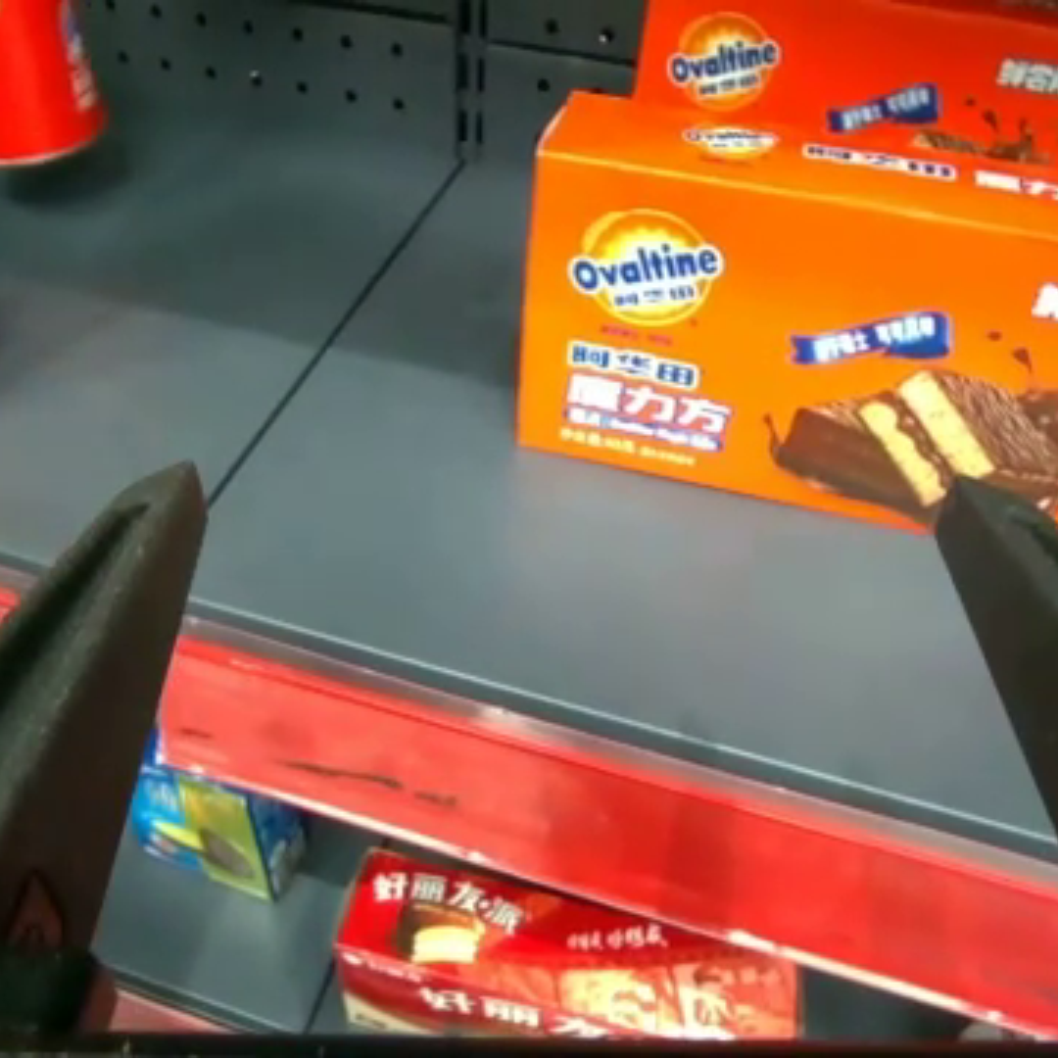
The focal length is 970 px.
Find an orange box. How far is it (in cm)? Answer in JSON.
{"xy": [900, 310], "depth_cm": 24.4}
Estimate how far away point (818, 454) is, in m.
0.284
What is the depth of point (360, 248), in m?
0.393
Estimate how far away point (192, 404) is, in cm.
32.1
